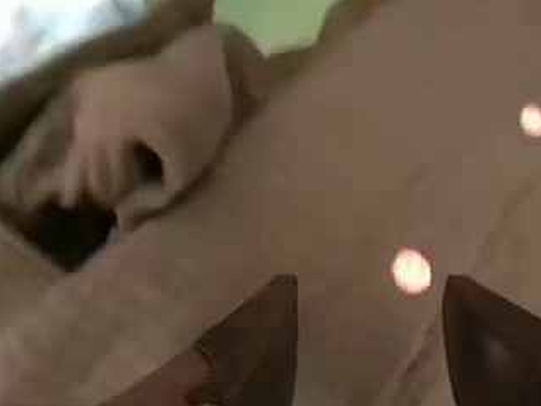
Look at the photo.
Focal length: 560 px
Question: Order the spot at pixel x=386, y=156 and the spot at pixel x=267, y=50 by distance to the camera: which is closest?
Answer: The spot at pixel x=386, y=156 is the nearer one.

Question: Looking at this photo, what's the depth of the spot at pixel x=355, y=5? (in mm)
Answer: About 248 mm.

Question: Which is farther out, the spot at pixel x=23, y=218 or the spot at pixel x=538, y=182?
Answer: The spot at pixel x=538, y=182, it's more distant.

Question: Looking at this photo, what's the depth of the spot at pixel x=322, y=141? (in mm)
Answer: Roughly 200 mm from the viewpoint.

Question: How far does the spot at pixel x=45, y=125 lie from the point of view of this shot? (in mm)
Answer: Maybe 153 mm.

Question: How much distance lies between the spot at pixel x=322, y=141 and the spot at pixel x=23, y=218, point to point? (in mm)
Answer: Just about 101 mm.

